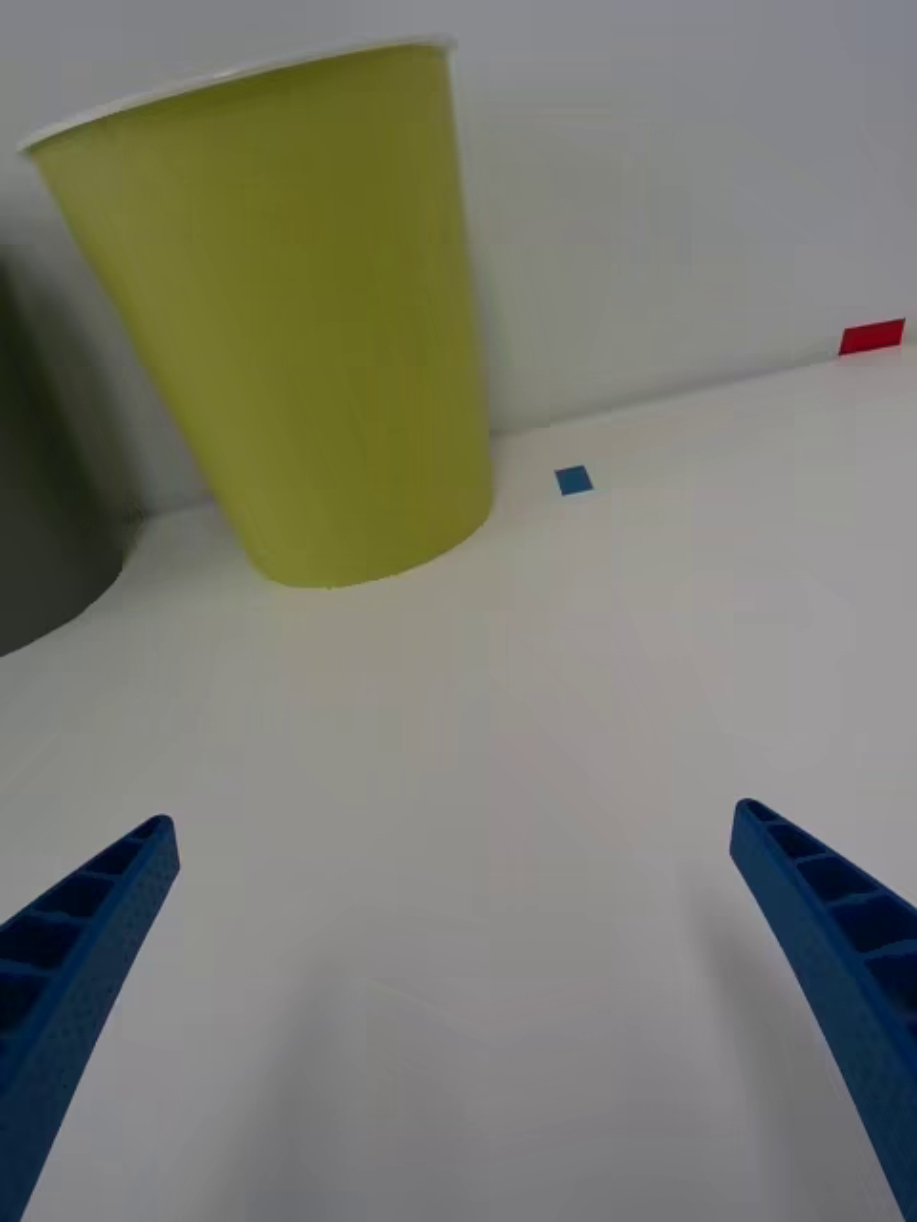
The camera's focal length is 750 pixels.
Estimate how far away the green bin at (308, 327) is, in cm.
33.4
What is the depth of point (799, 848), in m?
0.138
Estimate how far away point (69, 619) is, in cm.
45.7
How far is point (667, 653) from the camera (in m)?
0.311
